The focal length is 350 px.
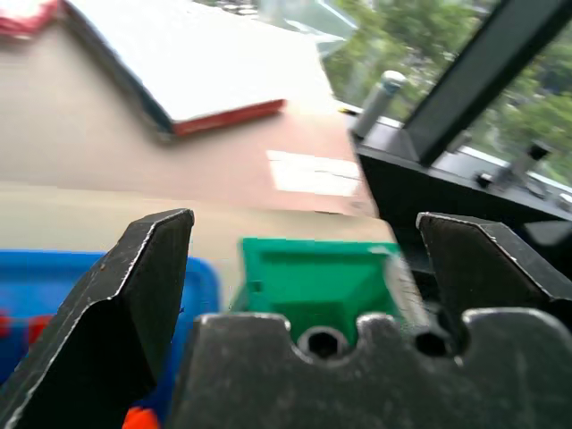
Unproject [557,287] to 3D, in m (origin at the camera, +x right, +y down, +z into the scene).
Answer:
(0.047, 0.013, 0.060)

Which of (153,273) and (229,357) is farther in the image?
(153,273)

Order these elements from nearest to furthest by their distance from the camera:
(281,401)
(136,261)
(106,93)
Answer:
1. (281,401)
2. (136,261)
3. (106,93)

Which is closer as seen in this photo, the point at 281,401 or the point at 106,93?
the point at 281,401

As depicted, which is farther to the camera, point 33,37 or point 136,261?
point 33,37

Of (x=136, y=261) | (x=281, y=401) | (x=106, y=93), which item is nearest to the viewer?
(x=281, y=401)

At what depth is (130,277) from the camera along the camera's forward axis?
0.06m

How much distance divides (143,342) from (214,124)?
0.28m

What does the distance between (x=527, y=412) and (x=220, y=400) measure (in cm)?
3.6

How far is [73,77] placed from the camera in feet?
0.96

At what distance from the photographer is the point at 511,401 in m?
0.04

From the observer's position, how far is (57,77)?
0.942 ft

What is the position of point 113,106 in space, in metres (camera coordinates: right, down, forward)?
(-0.138, -0.088, 0.288)

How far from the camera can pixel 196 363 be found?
4.6 centimetres

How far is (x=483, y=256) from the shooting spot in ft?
0.24

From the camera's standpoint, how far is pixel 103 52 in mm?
325

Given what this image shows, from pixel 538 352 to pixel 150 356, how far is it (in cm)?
6.3

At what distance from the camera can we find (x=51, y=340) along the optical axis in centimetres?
5.4

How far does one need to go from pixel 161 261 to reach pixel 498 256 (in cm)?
6.8

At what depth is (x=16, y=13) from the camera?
0.30 metres

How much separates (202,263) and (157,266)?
0.474 feet

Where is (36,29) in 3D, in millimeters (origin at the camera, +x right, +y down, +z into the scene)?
(-216, -163, 308)
